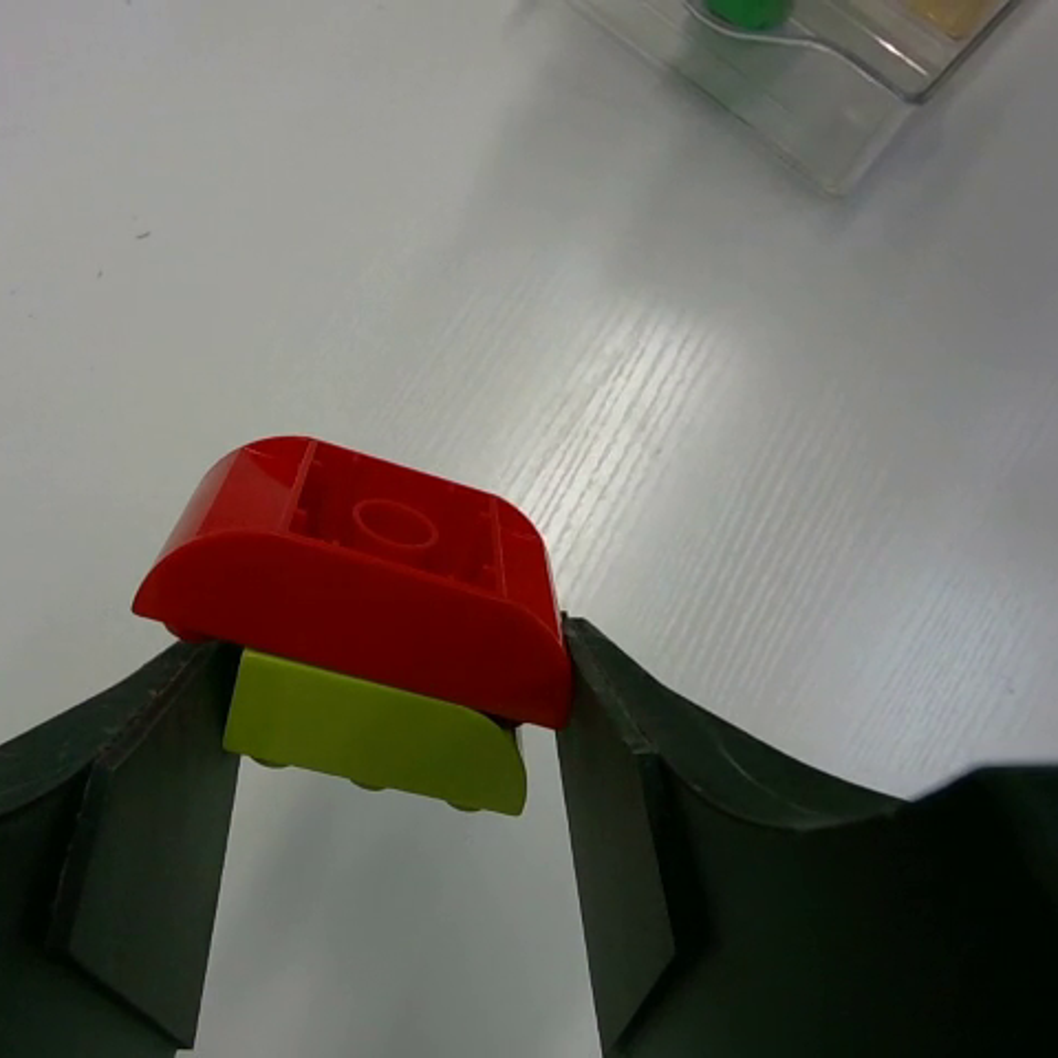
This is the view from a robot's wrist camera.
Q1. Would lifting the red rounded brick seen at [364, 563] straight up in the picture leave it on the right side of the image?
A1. no

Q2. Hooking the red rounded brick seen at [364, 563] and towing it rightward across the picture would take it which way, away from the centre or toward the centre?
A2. toward the centre

